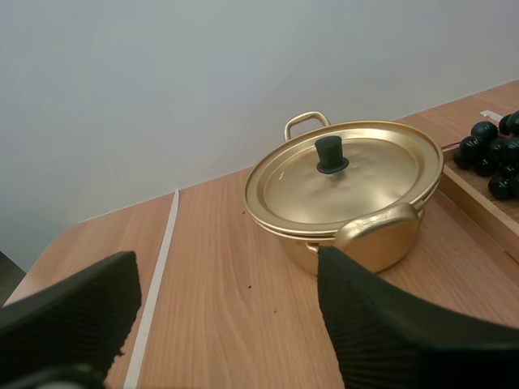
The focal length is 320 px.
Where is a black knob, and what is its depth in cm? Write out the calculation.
Pixel: (332, 162)
Edges: (324, 136), (335, 172)
Span in the image = √((335 − 324)² + (172 − 136)²) = 38 px
Physical span ≈ 3.1 cm
Distance = focal length × physical span / span in the image = 320 × 3.1 / 38 = 26.1 cm
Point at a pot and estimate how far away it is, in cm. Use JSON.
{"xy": [349, 186], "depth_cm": 25.0}
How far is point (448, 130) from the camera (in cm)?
41.1
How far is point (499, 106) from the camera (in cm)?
41.9
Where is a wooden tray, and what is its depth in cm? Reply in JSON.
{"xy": [464, 186], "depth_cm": 28.0}
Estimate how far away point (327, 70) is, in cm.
43.5
